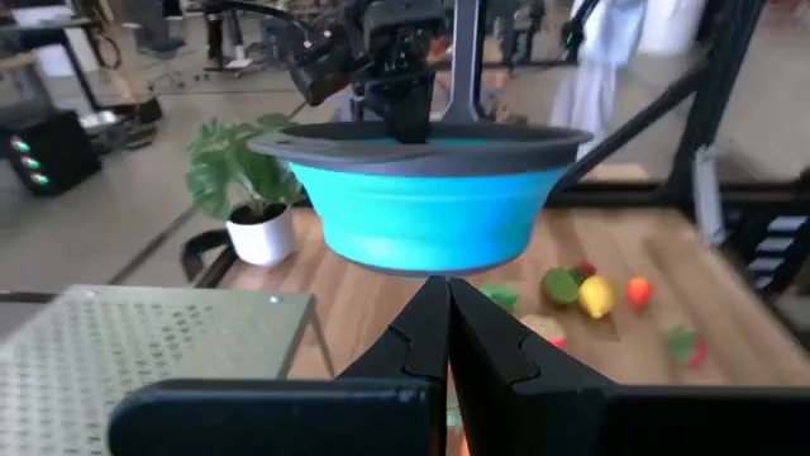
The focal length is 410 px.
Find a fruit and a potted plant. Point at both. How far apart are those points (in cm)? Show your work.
Fruit: pixel (598, 299), depth ≈ 49.2 cm
Potted plant: pixel (232, 171), depth ≈ 50.7 cm
Offset in the image plane ≈ 47.5 cm
Depth offset = 50.7 − 49.2 = 1.5 cm
Straight-line distance = √(offset in the image plane² + depth offset²) = √(47.5² + 1.5²) = 47.5 cm
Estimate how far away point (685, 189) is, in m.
0.684
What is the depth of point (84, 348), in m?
0.305
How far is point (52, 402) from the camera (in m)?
0.266
